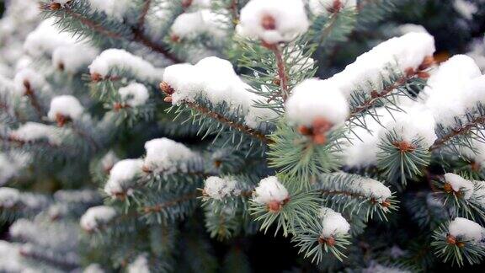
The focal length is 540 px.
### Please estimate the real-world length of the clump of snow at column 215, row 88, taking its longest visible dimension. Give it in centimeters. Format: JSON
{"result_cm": 9.2}

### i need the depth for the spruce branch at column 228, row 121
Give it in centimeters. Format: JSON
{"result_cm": 41.9}

